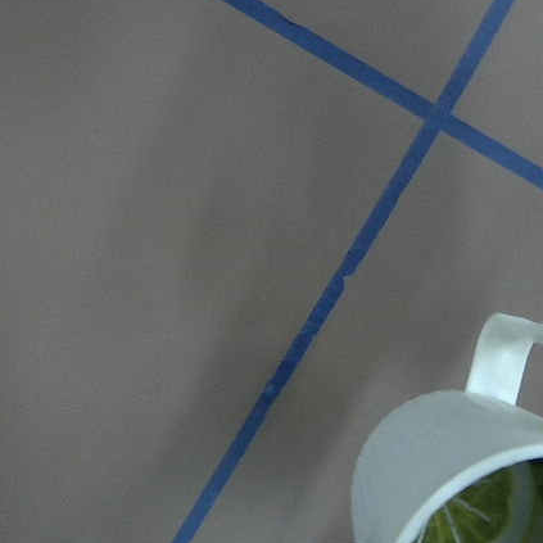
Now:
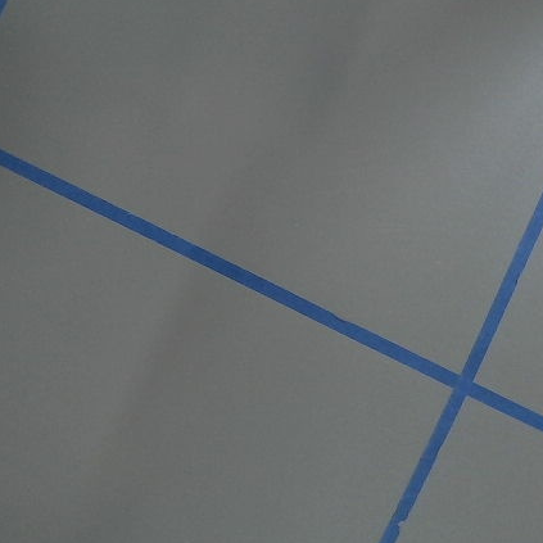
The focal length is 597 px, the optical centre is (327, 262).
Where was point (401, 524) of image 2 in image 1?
[346, 278]
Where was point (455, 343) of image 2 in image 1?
[432, 60]
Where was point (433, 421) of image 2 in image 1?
[395, 159]
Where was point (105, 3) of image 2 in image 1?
out of view
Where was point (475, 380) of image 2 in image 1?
[453, 112]
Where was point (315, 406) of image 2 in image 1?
[250, 129]
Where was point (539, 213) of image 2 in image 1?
out of view
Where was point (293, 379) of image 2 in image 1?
[224, 93]
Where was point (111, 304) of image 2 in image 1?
out of view
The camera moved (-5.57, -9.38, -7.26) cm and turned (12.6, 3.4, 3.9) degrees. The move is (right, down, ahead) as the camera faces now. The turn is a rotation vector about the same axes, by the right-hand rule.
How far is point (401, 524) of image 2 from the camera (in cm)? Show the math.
Match in image 1: (346, 278)
Lens distortion: small
With the camera's turn undone = (346, 278) rotated by (-12.6, -3.4, -3.9) degrees = (316, 412)
Disparity in y = 412 - 524 = -112 px
Pixels from centre = 412 - 262 = 150 px
Depth = (focal length * move down - pixels from centre * move ahead) / disparity = (597 * (-9.38) - 150 * (-7.26)) / (-112) = (-5599.86 - (-1089)) / (-112) = -4510.86 / (-112) = 40.3 cm
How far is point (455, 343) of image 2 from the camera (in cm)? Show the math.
Match in image 1: (432, 60)
Lens distortion: small
With the camera's turn undone = (432, 60) rotated by (-12.6, -3.4, -3.9) degrees = (383, 194)
Disparity in y = 194 - 343 = -149 px
Pixels from centre = 194 - 262 = -68 px
Depth = (focal length * move down - pixels from centre * move ahead) / disparity = (597 * (-9.38) - (-68) * (-7.26)) / (-149) = (-5599.86 - 493.68) / (-149) = -6093.54 / (-149) = 40.9 cm
